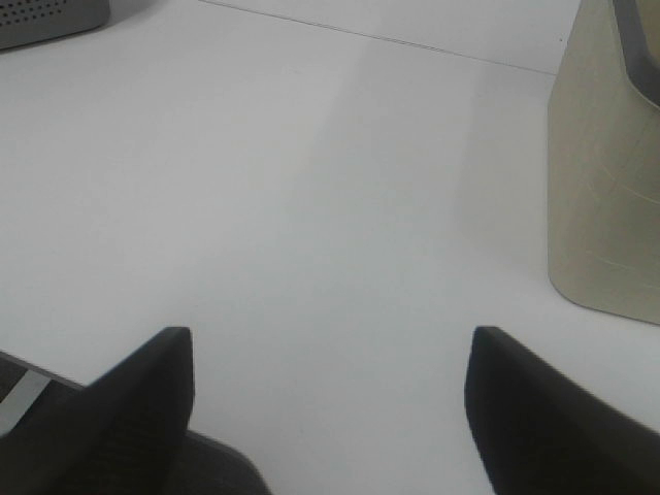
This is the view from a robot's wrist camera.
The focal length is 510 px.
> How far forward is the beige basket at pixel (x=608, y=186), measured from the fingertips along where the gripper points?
230 mm.
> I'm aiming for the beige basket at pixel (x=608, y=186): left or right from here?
Right.
